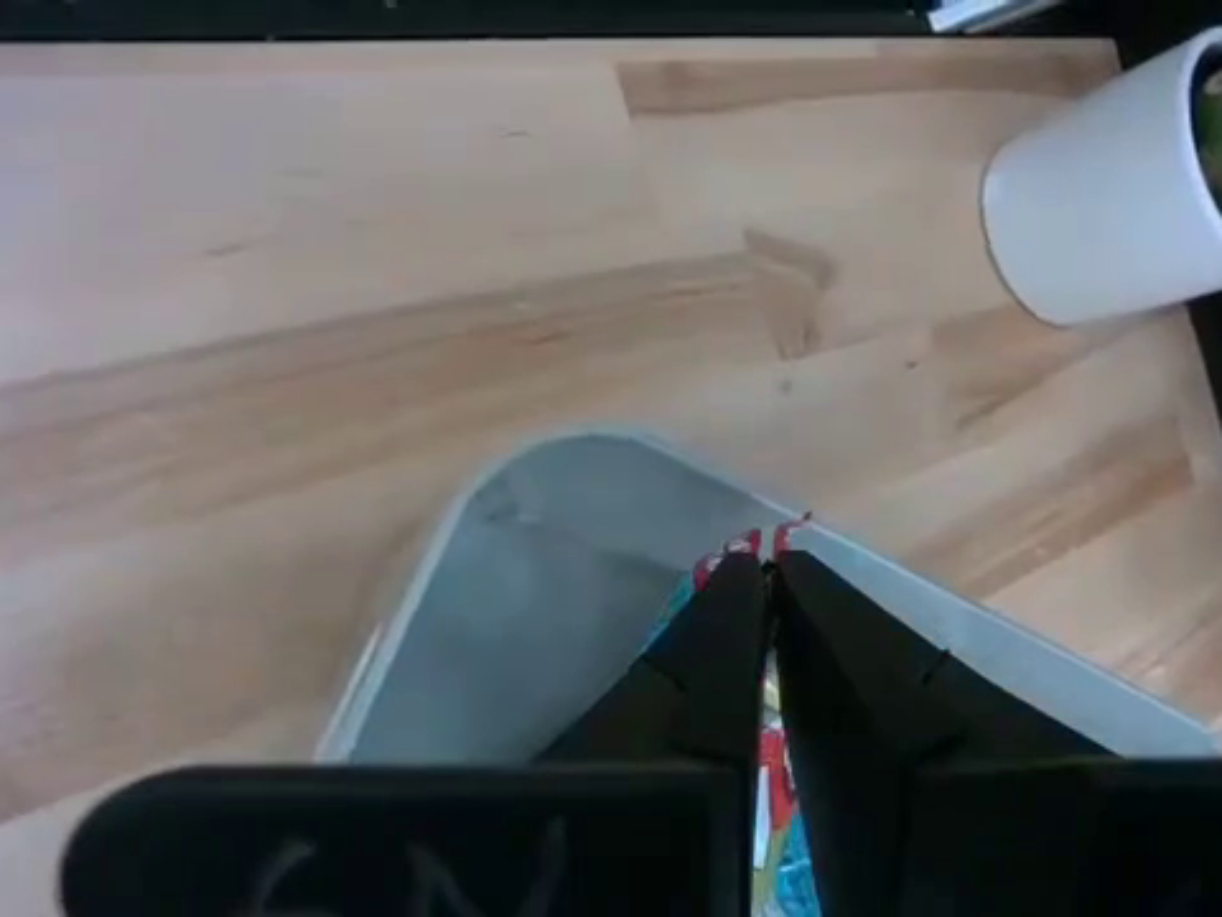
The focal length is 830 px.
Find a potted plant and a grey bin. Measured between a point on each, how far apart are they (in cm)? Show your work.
Potted plant: at (1159, 202), depth ≈ 23.5 cm
Grey bin: at (571, 538), depth ≈ 19.6 cm
Offset across the image ≈ 18.6 cm
Depth offset = 23.5 − 19.6 = 3.9 cm
Distance = √(offset across the image² + depth offset²) = √(18.6² + 3.9²) = 19.0 cm
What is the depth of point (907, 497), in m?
0.26
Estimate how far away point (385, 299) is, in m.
0.19
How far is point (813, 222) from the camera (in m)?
0.25
